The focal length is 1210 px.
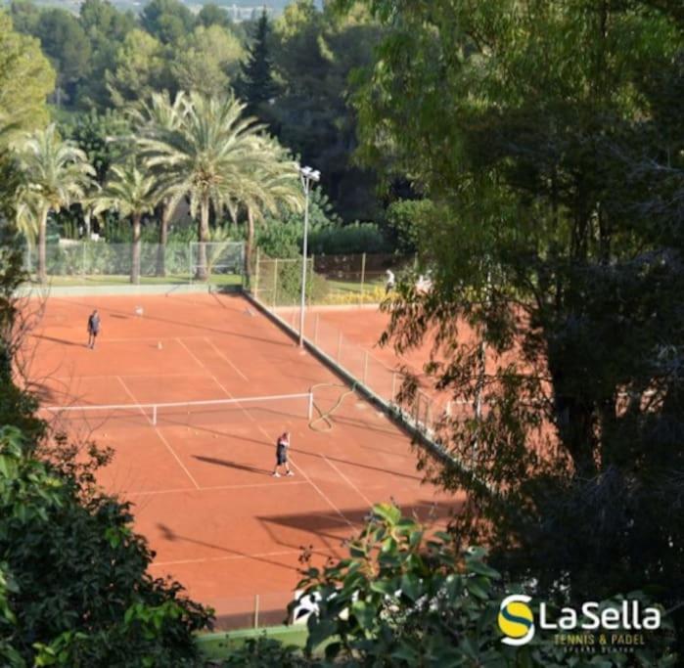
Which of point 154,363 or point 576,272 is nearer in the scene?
point 576,272

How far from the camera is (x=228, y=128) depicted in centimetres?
4534

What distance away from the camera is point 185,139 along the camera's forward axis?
44344mm

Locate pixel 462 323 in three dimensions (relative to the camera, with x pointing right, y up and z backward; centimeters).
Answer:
(171, 15, -1717)

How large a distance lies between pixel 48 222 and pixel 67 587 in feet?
160

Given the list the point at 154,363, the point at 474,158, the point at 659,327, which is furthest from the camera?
the point at 154,363

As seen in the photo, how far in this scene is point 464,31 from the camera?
15.0m

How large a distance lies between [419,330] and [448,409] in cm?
630

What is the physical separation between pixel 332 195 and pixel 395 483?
44.4 meters

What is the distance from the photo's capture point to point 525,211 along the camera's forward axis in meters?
14.1

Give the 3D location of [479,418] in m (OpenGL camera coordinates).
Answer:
(1.66, -1.01, -14.59)

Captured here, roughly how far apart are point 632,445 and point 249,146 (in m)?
36.7

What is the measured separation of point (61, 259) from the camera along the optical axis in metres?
45.0

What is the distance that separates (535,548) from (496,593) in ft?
13.6

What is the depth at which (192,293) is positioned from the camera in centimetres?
4462

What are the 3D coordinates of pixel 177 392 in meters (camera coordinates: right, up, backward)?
(-4.32, -1.54, -31.84)

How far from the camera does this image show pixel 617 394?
12.6 m

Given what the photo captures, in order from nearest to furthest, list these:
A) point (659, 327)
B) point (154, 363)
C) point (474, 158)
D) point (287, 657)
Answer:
point (287, 657) → point (659, 327) → point (474, 158) → point (154, 363)

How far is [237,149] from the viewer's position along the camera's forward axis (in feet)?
149

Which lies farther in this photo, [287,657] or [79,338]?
[79,338]

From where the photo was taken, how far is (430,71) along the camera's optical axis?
14.9m

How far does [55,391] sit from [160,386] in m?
2.89

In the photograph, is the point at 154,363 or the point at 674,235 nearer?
the point at 674,235
